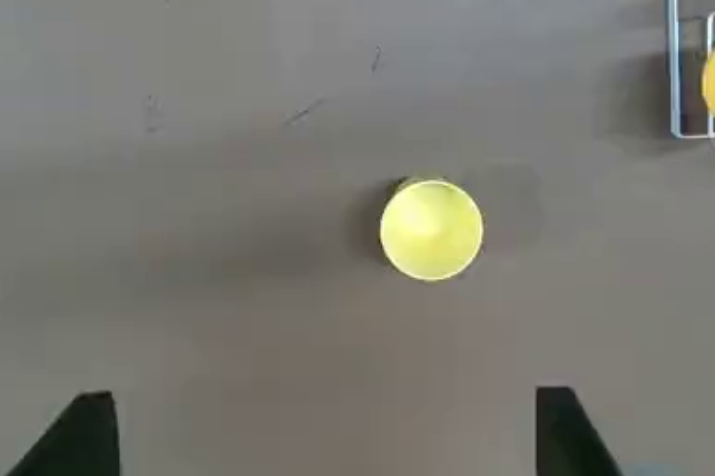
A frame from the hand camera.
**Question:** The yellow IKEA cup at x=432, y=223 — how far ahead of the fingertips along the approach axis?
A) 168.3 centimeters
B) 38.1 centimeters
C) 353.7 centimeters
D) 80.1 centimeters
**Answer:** B

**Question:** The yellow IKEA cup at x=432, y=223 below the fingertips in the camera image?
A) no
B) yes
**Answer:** A

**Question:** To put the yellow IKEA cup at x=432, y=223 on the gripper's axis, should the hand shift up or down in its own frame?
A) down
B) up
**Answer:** A

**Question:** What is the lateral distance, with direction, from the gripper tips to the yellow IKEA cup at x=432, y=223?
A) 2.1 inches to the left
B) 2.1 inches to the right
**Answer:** B

